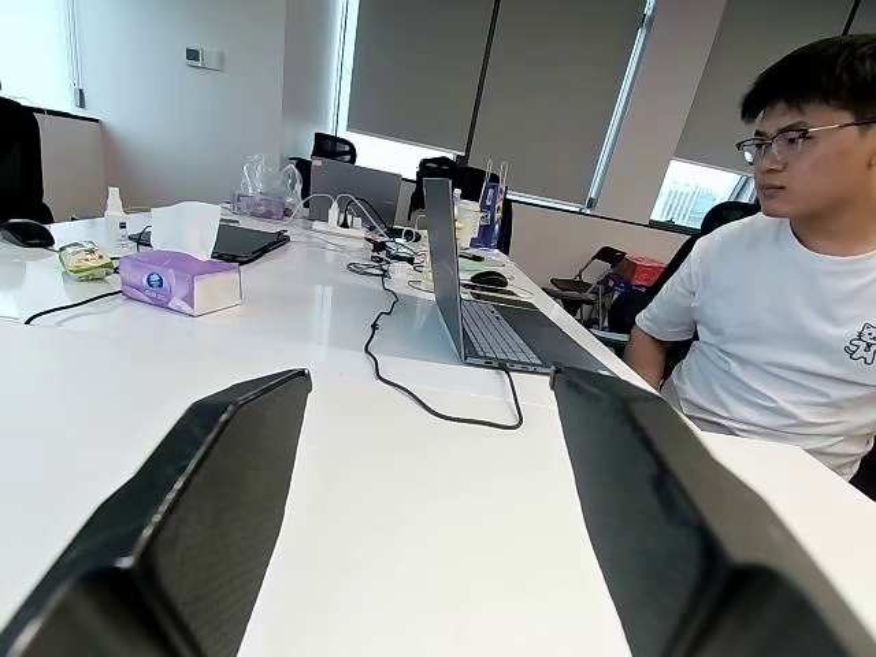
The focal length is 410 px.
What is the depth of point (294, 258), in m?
1.069
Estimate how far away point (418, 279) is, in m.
1.126
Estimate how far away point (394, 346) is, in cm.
61.9
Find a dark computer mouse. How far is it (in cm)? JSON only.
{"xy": [29, 233], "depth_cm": 71.9}
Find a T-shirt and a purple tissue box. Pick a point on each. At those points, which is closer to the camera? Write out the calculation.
T-shirt: pixel (780, 366), depth ≈ 75.1 cm
Purple tissue box: pixel (166, 279), depth ≈ 56.6 cm
Comparison: 56.6 < 75.1
Closer to the camera: purple tissue box
